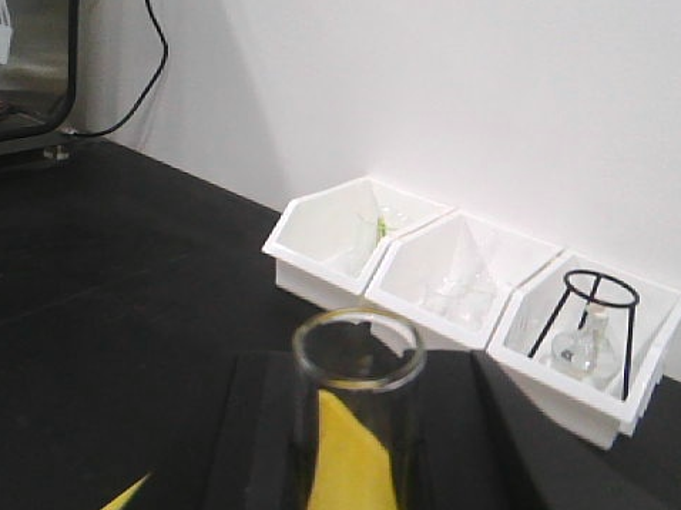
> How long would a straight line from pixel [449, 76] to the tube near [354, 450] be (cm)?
91.3 centimetres
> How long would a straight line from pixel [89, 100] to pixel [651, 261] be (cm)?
105.8 centimetres
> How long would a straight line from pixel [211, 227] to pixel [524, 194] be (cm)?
47.5 centimetres
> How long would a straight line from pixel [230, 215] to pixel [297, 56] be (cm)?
27.8 centimetres
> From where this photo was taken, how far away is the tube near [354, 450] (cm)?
9.7 centimetres
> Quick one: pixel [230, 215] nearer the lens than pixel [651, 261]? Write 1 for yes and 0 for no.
0
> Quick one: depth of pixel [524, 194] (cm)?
94.1 centimetres
